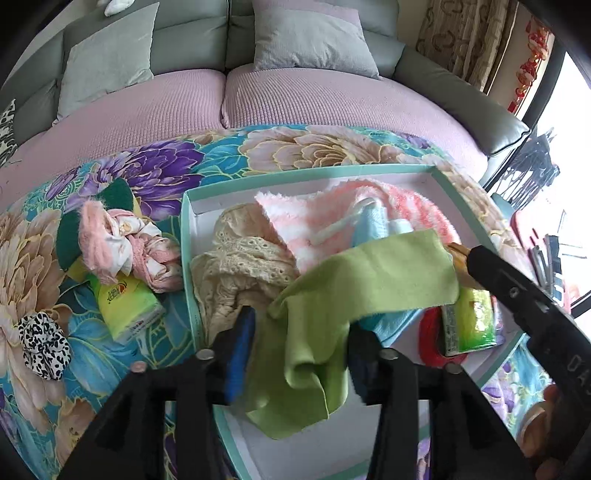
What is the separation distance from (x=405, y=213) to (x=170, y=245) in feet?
0.591

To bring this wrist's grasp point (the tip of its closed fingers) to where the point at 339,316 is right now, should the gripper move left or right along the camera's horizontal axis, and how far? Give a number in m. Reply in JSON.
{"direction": "right", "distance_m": 0.020}

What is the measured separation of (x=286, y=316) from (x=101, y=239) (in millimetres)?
114

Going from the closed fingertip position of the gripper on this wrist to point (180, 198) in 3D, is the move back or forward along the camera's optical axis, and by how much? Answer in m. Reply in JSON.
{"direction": "forward", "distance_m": 0.069}

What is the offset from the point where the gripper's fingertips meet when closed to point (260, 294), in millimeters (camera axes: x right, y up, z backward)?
(-21, 10, -6)

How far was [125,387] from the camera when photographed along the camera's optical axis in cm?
5.3

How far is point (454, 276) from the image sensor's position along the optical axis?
102 millimetres

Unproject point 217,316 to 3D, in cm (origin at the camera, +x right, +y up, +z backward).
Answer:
(-4.7, -3.8, -12.9)

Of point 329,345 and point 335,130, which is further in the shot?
point 335,130

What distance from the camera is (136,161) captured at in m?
0.224

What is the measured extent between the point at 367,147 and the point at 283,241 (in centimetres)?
23.5

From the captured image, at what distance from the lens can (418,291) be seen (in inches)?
3.74

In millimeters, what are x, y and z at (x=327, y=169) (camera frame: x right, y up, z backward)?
(31, 79, -201)

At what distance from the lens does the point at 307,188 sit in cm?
21.1

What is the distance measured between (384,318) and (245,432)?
4.49 inches

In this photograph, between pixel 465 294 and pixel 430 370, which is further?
pixel 465 294

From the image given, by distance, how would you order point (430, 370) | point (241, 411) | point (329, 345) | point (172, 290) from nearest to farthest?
point (430, 370), point (329, 345), point (241, 411), point (172, 290)

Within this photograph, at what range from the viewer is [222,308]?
132 mm

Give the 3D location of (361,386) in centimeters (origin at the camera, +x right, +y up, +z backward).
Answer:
(2.5, -5.1, -7.4)

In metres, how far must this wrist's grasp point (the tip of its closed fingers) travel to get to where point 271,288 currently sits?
0.020

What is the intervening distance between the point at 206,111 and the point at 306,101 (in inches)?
7.53

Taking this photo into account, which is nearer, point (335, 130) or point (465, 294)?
point (465, 294)

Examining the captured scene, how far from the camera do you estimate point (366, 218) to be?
0.458 feet

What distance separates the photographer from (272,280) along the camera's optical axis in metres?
0.131

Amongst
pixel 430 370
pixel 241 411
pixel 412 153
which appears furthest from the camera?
pixel 412 153

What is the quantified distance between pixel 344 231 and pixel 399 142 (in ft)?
0.906

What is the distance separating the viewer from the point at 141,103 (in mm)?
319
